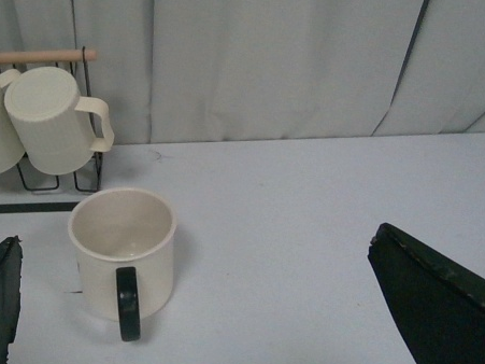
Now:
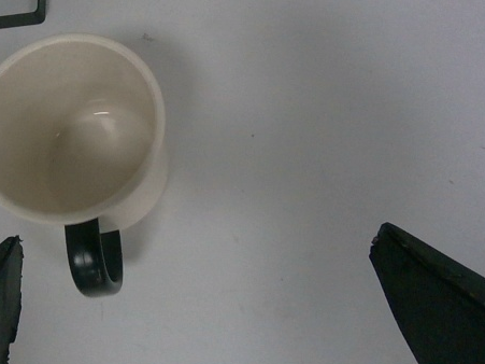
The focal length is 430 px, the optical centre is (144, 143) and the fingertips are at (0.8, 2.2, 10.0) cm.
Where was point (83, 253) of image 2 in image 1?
[124, 291]
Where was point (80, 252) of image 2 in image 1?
[123, 290]
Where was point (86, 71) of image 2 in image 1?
[130, 215]
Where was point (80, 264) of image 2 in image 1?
[122, 298]
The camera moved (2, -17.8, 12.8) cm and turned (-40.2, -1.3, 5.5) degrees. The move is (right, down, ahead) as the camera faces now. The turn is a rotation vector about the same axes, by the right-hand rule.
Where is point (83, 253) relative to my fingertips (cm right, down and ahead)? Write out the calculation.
In image 1: (124, 291)
Lens distortion: small
Corrected for the turn = (124, 291) rotated by (40.2, 1.3, -5.5) degrees = (133, -23)
Parallax in y = -23 - 253 = -276 px
Pixels from centre = -23 - 143 = -166 px
Depth = (focal length * move down - pixels from centre * move ahead) / parallax = (430 * (-17.8) - (-166) * 12.8) / (-276) = (-7654 - (-2124.8)) / (-276) = -5529.2 / (-276) = 20.0 cm
Right of the camera = (x - centre x) * depth / focal length = (83 - 144) * 20.0 / 430 = -2.8 cm
Down from the camera = (y - centre y) * depth / focal length = (253 - 143) * 20.0 / 430 = 5.1 cm
From the fingertips = (right, down, depth) - fingertips = (-2.8, 5.1, 20.0) - (0.8, 2.2, 10.0) = (-3.6, 2.9, 10.0) cm
Is that point where the fingertips would close? no
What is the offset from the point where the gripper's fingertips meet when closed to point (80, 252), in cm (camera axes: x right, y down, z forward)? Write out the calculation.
In image 1: (123, 290)
Lens distortion: small
Corrected for the turn = (123, 290) rotated by (40.2, 1.3, -5.5) degrees = (132, -23)
Parallax in y = -23 - 252 = -275 px
Pixels from centre = -23 - 143 = -166 px
Depth = (focal length * move down - pixels from centre * move ahead) / parallax = (430 * (-17.8) - (-166) * 12.8) / (-275) = (-7654 - (-2124.8)) / (-275) = -5529.2 / (-275) = 20.1 cm
Right of the camera = (x - centre x) * depth / focal length = (80 - 144) * 20.1 / 430 = -3.0 cm
Down from the camera = (y - centre y) * depth / focal length = (252 - 143) * 20.1 / 430 = 5.1 cm
From the fingertips = (right, down, depth) - fingertips = (-3.0, 5.1, 20.1) - (0.8, 2.2, 10.0) = (-3.8, 2.9, 10.1) cm
Is that point where the fingertips would close? no
